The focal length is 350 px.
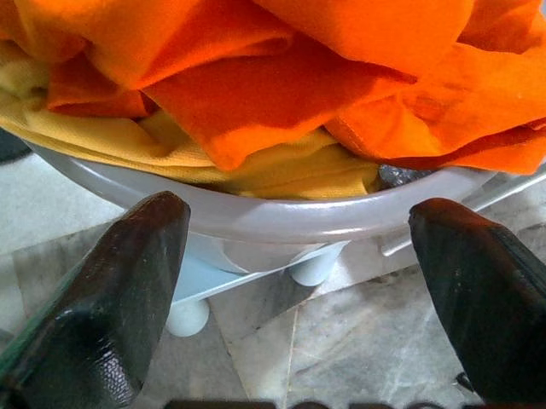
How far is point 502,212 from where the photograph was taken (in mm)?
834

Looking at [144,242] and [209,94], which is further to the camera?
[209,94]

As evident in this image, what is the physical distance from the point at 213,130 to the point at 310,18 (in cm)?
4.2

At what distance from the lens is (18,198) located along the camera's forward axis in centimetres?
70.8

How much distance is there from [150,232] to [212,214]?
5.2cm

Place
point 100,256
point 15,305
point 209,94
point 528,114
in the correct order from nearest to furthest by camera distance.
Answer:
point 100,256 < point 209,94 < point 528,114 < point 15,305

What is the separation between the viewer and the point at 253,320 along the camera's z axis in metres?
0.67

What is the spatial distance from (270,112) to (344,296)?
0.65 metres

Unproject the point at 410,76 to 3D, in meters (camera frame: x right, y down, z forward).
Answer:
(0.048, -0.043, 0.119)

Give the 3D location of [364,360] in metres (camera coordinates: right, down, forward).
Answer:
(0.177, 0.304, 0.665)

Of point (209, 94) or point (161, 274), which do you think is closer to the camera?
point (161, 274)

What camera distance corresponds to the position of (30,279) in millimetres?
657

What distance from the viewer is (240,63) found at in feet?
0.35

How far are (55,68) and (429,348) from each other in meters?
0.77

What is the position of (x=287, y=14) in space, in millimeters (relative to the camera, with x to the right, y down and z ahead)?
(4, -47, 87)

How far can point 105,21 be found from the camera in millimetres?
81

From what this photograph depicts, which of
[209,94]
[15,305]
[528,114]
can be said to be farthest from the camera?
[15,305]

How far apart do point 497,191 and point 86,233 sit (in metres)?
0.77

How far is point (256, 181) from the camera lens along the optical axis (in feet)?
0.45

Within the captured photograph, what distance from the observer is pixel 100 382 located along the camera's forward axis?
6.1cm

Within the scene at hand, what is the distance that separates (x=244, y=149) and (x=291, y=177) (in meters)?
0.04

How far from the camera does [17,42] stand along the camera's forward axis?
0.362 feet
